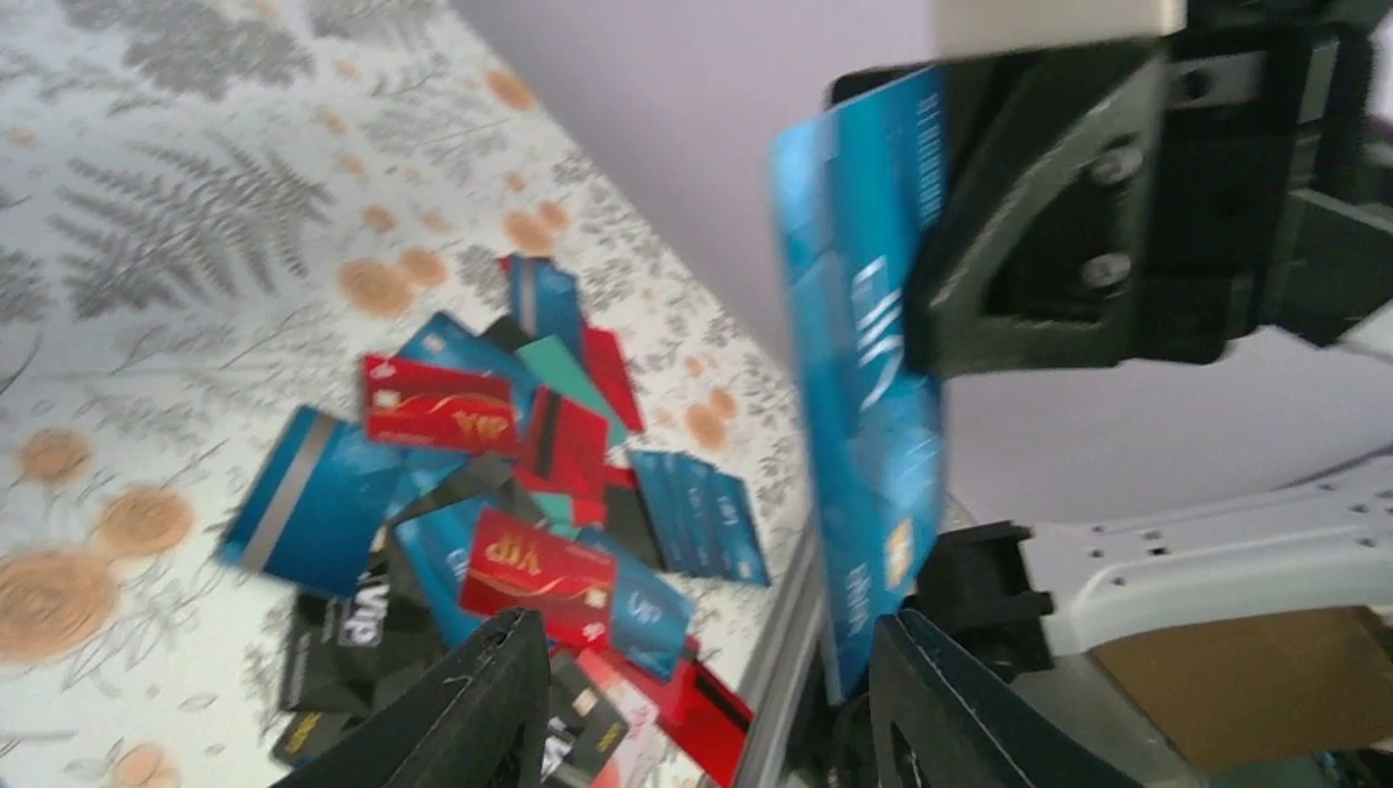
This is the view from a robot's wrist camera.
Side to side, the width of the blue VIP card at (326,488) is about 5.5 centimeters.
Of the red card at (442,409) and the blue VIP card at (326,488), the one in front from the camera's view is the blue VIP card.
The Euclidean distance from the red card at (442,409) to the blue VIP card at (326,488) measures 7.8 centimeters.
